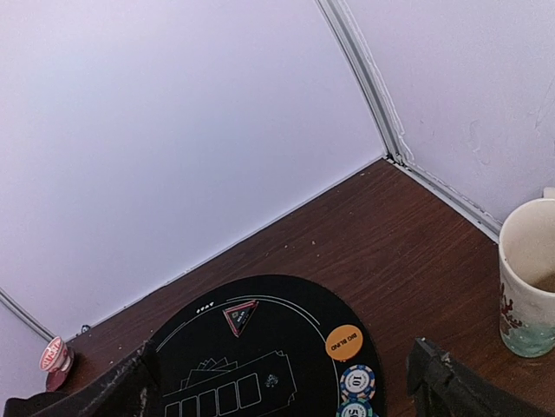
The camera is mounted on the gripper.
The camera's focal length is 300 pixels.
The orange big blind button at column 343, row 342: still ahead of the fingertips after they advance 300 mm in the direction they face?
no

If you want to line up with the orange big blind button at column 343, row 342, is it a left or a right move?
right

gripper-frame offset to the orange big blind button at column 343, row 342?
right by 73 mm, down by 195 mm, forward by 171 mm

